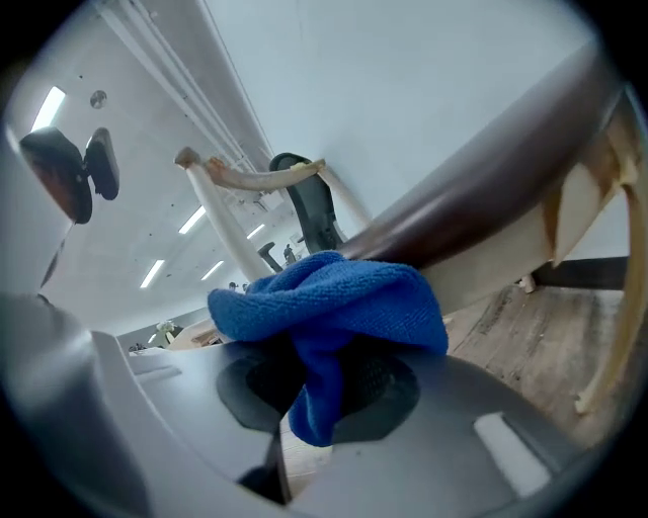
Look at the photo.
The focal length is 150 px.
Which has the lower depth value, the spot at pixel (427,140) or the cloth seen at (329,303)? the cloth seen at (329,303)
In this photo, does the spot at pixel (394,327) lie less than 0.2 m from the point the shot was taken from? yes
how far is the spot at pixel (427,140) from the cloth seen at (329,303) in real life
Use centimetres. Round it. ~50 cm
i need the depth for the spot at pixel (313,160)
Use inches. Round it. ~43 in
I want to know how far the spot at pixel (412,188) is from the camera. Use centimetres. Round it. ~49 cm
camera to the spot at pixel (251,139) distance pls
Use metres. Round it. ~2.47 m
